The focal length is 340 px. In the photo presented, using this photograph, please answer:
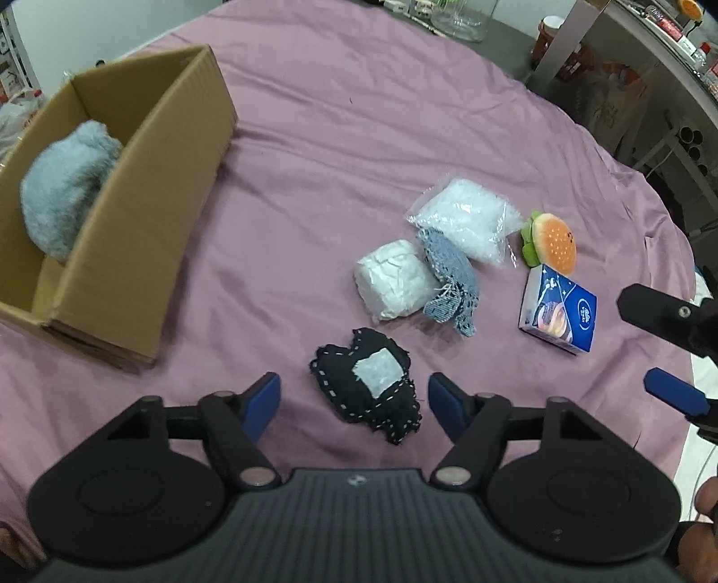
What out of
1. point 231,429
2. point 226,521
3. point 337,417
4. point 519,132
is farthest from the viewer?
point 519,132

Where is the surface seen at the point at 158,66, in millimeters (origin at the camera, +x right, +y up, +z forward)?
(-141, 165, 163)

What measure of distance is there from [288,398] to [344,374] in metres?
0.034

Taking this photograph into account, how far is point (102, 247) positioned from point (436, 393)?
0.154 meters

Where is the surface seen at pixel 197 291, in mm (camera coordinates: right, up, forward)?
(-98, 5, 191)

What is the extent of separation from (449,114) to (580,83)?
607 millimetres

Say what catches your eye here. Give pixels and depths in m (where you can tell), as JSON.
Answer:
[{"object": "box", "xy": [135, 224], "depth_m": 0.132}, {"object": "gray plush", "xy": [63, 189]}, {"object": "burger plush", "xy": [554, 242], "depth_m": 0.227}, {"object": "white wad", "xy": [395, 280], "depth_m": 0.184}, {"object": "clear bag", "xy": [467, 222]}, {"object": "pink sheet", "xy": [337, 148], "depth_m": 0.255}]

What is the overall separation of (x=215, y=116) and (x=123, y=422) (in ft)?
0.644

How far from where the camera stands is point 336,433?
16.6 centimetres

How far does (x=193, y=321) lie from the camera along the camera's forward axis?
18.3 cm

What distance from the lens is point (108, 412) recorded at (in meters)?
0.155

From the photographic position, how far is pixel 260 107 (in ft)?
0.867

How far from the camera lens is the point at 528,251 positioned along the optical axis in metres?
0.236

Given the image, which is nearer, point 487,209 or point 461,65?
point 487,209

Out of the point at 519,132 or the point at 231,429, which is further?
the point at 519,132

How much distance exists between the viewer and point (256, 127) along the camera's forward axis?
9.88 inches

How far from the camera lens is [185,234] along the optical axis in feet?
0.586

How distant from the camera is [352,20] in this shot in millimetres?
358
